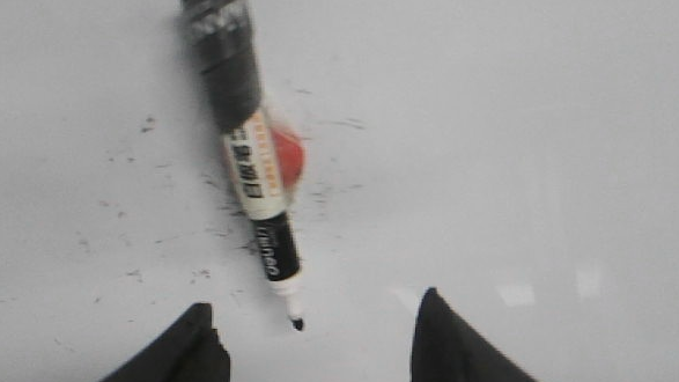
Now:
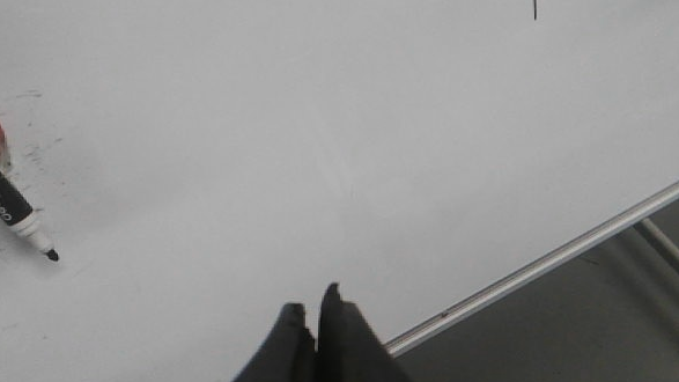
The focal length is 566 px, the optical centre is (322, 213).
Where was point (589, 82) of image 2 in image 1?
out of view
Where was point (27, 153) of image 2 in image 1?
[315, 191]
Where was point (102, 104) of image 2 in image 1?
[426, 159]
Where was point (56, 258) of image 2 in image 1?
[300, 328]
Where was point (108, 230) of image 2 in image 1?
[362, 305]
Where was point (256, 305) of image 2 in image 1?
out of view
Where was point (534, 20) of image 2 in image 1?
out of view
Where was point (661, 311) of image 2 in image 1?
out of view
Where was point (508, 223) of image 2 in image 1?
out of view
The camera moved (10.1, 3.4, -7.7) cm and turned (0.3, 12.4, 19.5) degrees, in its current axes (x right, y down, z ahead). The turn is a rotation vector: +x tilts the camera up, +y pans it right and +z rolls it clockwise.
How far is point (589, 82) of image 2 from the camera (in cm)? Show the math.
Match in image 1: out of view, so can't triangulate
Estimated depth ≈ 42.3 cm
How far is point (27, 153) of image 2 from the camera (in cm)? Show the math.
Match in image 1: (315, 191)
Lens distortion: small
Without the rotation = (315, 191) rotated by (-0.3, -12.4, -19.5) degrees = (186, 218)
Parallax in x = 186 − 27 = 159 px
Pixels from centre = 186 − 322 = -136 px
Depth = (focal length × move right − pixels from centre × move ahead) / parallax = (566 × 10.1 − (-136) × (-7.7)) / 159 = (5716.6 − 1047.2) / 159 = 4669.4 / 159 = 29.4 cm
